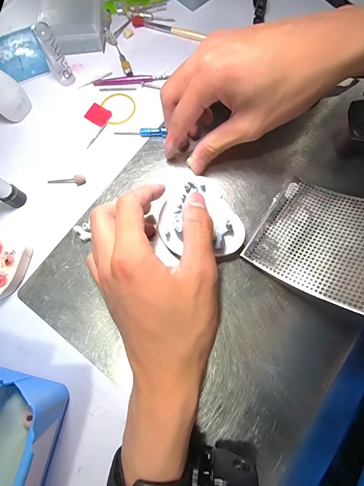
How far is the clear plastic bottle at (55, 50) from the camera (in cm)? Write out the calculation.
Opposite edges: (37, 22), (68, 85)
Physical size across the line of sight: about 7.7 cm
Size in pixels = sqrt((68 - 37)^2 + (85 - 22)^2) = 70 px
Focal length: about 250 px
Distance = focal length * physical size / size in pixels = 250 * 7.7 / 70 = 27.5 cm
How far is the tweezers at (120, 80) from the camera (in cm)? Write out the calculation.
Opposite edges: (93, 83), (153, 78)
Physical size across the line of sight: about 7.1 cm
Size in pixels = sqrt((153 - 93)^2 + (83 - 78)^2) = 60 px
Distance = focal length * physical size / size in pixels = 250 * 7.1 / 60 = 29.6 cm
